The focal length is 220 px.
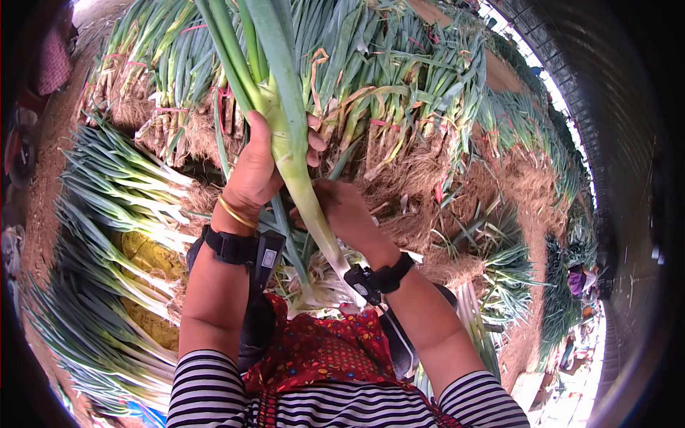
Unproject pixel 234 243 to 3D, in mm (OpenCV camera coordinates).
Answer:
(-118, 41, 238)

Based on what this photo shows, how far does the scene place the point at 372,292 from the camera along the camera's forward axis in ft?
1.026

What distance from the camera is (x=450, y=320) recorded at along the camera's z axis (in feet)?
0.833

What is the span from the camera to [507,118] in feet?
4.450

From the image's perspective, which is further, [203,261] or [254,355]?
[254,355]

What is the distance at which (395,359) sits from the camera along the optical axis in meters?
0.409

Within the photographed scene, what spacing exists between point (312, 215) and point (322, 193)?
3.9 cm

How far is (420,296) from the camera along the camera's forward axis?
0.874ft

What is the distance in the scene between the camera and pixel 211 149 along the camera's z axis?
61.6 centimetres

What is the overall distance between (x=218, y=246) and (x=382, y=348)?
41.7 centimetres

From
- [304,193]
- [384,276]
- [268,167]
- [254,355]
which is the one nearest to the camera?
[268,167]

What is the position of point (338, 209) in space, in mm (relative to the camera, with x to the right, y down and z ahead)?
(7, 1, 283)

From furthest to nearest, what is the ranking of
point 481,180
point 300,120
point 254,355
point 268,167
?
point 481,180 → point 254,355 → point 268,167 → point 300,120

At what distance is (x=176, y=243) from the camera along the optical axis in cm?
62.4

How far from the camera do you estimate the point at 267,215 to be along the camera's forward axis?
670mm

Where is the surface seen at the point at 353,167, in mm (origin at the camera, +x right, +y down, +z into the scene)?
(69, -146, 765)

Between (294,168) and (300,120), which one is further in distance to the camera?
(294,168)

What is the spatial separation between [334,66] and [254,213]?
56.2cm

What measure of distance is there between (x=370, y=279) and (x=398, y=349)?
0.271 m

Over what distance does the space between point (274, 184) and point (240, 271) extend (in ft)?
0.390

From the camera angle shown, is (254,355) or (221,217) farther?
(254,355)

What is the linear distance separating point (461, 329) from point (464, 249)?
102.4 cm

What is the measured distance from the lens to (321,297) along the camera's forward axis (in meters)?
0.661
